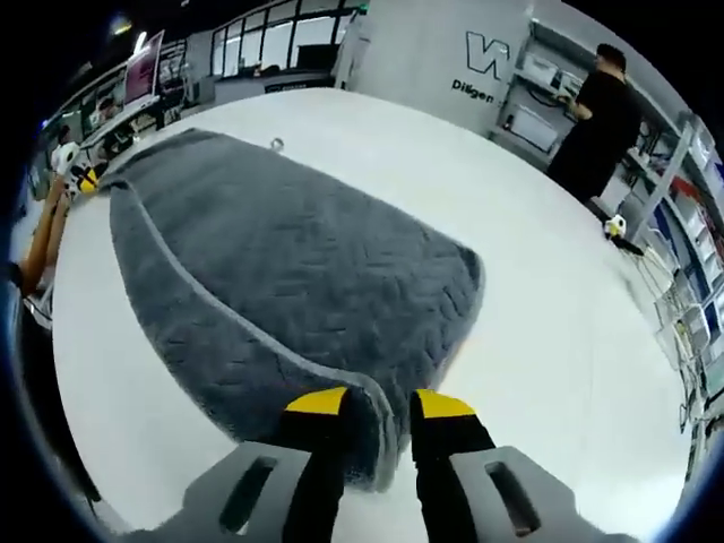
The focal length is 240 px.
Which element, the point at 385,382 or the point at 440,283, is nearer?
the point at 385,382

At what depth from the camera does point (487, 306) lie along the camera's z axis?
20.7cm

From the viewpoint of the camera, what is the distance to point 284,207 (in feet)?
0.756

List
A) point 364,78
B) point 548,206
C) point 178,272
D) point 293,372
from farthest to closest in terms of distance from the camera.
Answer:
point 364,78, point 548,206, point 178,272, point 293,372

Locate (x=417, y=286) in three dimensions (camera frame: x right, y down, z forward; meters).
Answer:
(0.036, 0.004, 0.196)

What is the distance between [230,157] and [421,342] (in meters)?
0.377

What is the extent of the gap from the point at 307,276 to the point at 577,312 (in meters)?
0.332

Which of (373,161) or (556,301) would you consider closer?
(556,301)

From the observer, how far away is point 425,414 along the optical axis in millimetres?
83

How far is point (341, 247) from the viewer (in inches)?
8.14

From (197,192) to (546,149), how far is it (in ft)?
7.515

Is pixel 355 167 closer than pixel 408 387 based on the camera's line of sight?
No

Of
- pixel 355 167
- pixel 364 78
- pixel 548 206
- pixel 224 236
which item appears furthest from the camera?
pixel 364 78

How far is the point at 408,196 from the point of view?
0.970 feet

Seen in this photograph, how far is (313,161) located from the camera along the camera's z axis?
0.315 meters

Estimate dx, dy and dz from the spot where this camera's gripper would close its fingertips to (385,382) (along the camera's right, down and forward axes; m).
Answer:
(-0.004, 0.009, 0.015)

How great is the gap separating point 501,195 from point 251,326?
1.458ft

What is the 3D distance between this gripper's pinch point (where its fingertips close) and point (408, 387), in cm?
2.3

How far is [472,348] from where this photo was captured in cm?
17.7

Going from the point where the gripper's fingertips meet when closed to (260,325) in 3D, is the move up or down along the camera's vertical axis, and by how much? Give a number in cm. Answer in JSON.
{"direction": "up", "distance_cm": 2.6}

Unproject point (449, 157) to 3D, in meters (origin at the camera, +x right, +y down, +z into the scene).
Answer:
(0.159, -0.263, 0.440)

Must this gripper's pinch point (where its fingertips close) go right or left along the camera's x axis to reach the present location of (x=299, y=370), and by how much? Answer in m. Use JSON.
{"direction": "left", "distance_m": 0.058}

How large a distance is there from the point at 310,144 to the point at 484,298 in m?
0.365

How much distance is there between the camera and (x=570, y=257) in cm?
31.7

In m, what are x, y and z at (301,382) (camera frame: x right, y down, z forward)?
(-0.044, 0.061, 0.132)

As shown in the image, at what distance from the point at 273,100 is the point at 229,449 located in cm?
95.2

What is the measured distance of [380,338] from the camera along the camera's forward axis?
161 mm
